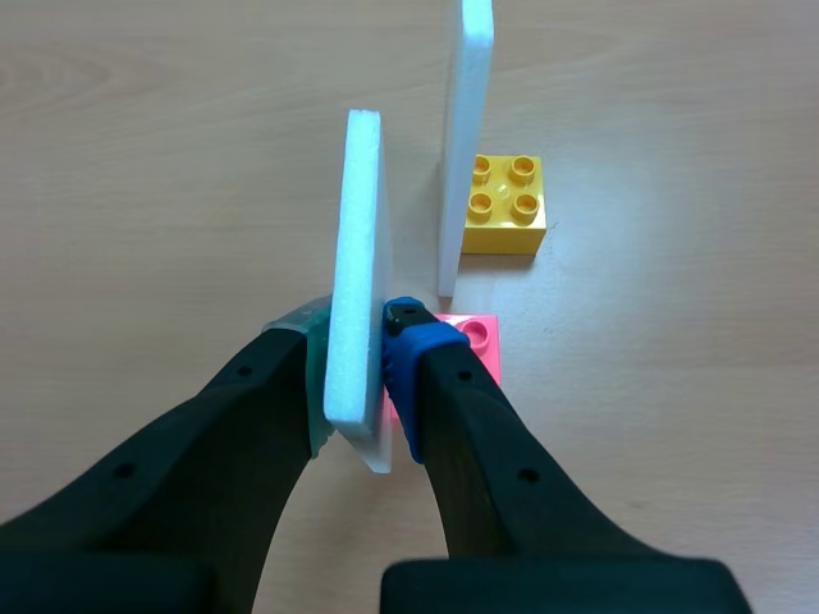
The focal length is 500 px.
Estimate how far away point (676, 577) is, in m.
0.045
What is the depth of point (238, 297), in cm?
20.3
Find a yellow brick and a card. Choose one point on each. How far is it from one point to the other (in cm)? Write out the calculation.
Yellow brick: at (506, 205), depth ≈ 18.0 cm
Card: at (357, 269), depth ≈ 9.5 cm
Offset in the image plane ≈ 5.2 cm
Depth offset = 18.0 - 9.5 = 8.5 cm
Total distance = sqrt(offset in the image plane^2 + depth offset^2) = sqrt(5.2^2 + 8.5^2) = 10.0 cm
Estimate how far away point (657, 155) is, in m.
0.220
